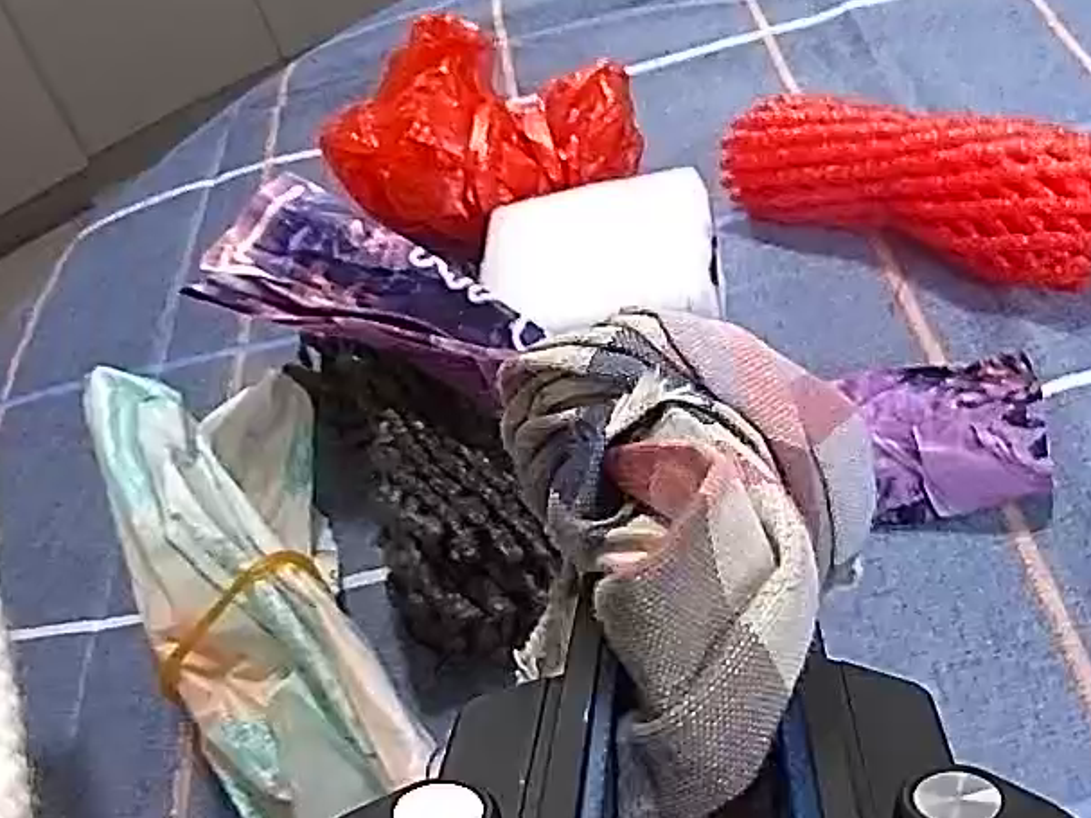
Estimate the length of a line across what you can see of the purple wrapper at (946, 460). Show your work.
Physical size ≈ 3.0 cm
Edges: (933, 366), (954, 517)
Apparent size = √((954 - 933)² + (517 - 366)²) = 152 px
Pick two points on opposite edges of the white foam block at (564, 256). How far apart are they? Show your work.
Physical size ≈ 5.8 cm
Edges: (480, 266), (716, 239)
Apparent size = √((716 - 480)² + (266 - 239)²) = 238 px
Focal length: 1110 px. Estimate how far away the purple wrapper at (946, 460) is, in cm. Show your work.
Distance from the camera = focal length × physical size / apparent size = 1110 × 3.0 / 152 = 21.9 cm
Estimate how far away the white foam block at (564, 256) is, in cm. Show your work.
Distance from the camera = focal length × physical size / apparent size = 1110 × 5.8 / 238 = 27.1 cm
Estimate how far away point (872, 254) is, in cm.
28.1
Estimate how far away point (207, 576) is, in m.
0.184
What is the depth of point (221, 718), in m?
0.177
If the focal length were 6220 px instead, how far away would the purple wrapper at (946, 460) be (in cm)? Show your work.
Distance from the camera = focal length × physical size / apparent size = 6220 × 3.0 / 152 = 122.8 cm
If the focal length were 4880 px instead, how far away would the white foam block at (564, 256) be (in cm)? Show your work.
Distance from the camera = focal length × physical size / apparent size = 4880 × 5.8 / 238 = 118.9 cm
